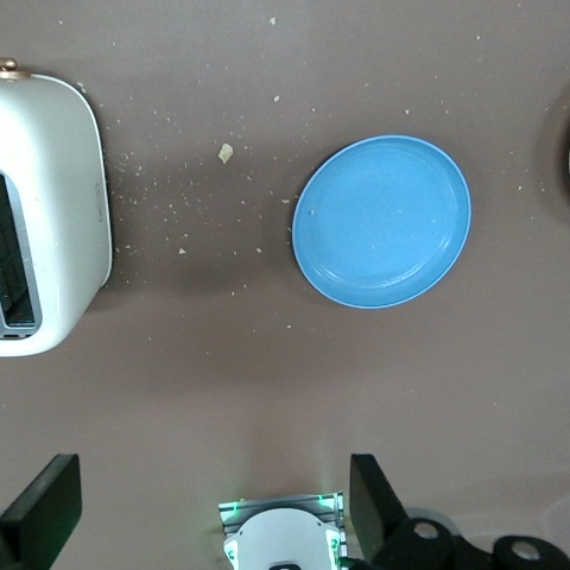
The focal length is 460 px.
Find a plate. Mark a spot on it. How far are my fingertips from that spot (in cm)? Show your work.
Where the fingertips would meet: pixel (217, 463), depth ≈ 16.4 cm
Plate: pixel (382, 214), depth ≈ 51.7 cm
Ahead = object depth − fingertip depth = 51.7 − 16.4 = 35.3 cm
Right of the fingertips ≈ 16.4 cm
Down from the fingertips ≈ -14.7 cm
Total distance = √(ahead² + right² + down²) = √(35.3² + 16.4² + (-14.7)²) = 41.6 cm
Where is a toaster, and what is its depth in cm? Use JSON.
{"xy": [8, 135], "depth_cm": 32.3}
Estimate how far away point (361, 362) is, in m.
0.607
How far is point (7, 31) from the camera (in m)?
0.430
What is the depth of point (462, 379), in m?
0.625
